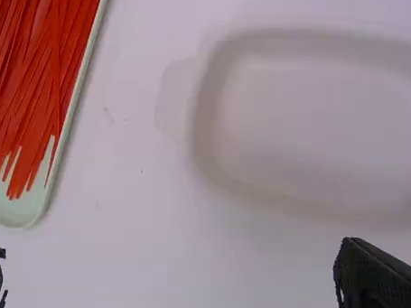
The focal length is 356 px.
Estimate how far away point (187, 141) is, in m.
0.27
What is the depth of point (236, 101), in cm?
29.4
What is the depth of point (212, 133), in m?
0.29
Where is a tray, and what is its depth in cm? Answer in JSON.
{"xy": [12, 203], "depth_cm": 34.0}
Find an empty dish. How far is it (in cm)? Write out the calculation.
Pixel: (310, 128)
Endpoints: (315, 214), (336, 31)
Apparent span = sqrt((336 - 315)^2 + (214 - 31)^2) = 184 px
True span ≈ 14.3 cm
Distance = focal length * true span / apparent span = 356 * 14.3 / 184 = 27.7 cm
